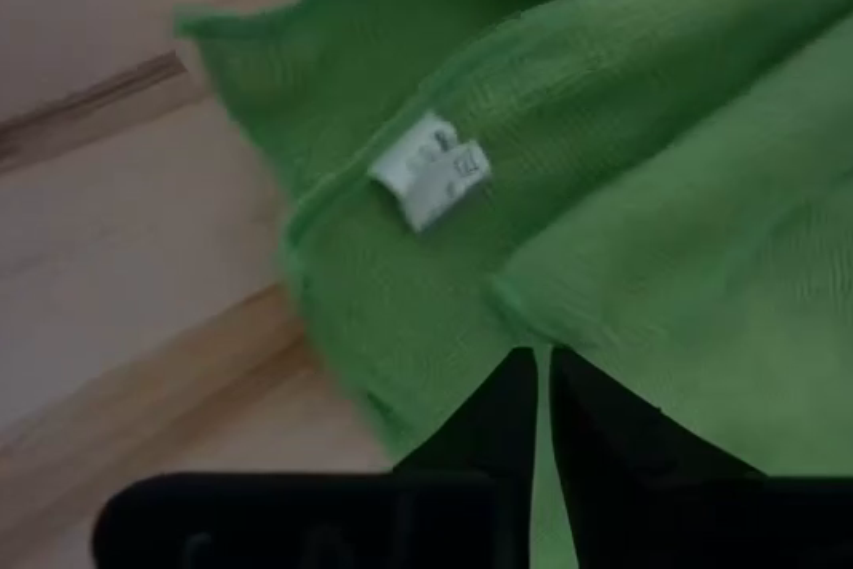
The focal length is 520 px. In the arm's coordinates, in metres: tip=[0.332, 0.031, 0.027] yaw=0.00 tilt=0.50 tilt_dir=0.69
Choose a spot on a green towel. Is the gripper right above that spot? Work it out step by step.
Green towel: at (706, 127)
Going straight down, the gripper lands at: (490, 353)
Gap right in the picture: about 0.057 m
Gap up in the picture: about 0.061 m
Picture right, in the arm's axes = (cos(yaw), sin(yaw)) = (cos(0.00), sin(0.00)) = (1.000, 0.000)
Picture up, in the arm's axes = (-sin(yaw), cos(yaw)) = (0.000, 1.000)
Move = gap right * picture right + gap up * picture up = 0.057 * (1.000, 0.000) + 0.061 * (0.000, 1.000) = (0.057, 0.061) m
Goal = tip + move = (0.332, 0.031) + (0.057, 0.061) = (0.389, 0.092) m
Length of the move = sqrt(0.057^2 + 0.061^2) = 0.083 m
Lined up (within 0.02 m)? 0.083 >= 0.02, so no
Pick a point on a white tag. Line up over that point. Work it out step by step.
White tag: at (428, 139)
Going straight down, the gripper lands at: (490, 353)
Gap right in the picture: about -0.018 m
Gap up in the picture: about 0.054 m
Picture right, in the arm's axes = (cos(yaw), sin(yaw)) = (cos(0.00), sin(0.00)) = (1.000, 0.000)
Picture up, in the arm's axes = (-sin(yaw), cos(yaw)) = (0.000, 1.000)
Move = gap right * picture right + gap up * picture up = -0.018 * (1.000, 0.000) + 0.054 * (0.000, 1.000) = (-0.018, 0.054) m
Goal = tip + move = (0.332, 0.031) + (-0.018, 0.054) = (0.314, 0.085) m
Length of the move = sqrt((-0.018)^2 + 0.054^2) = 0.057 m
Lined up before the move (within 0.02 m)? 0.057 >= 0.02, so no
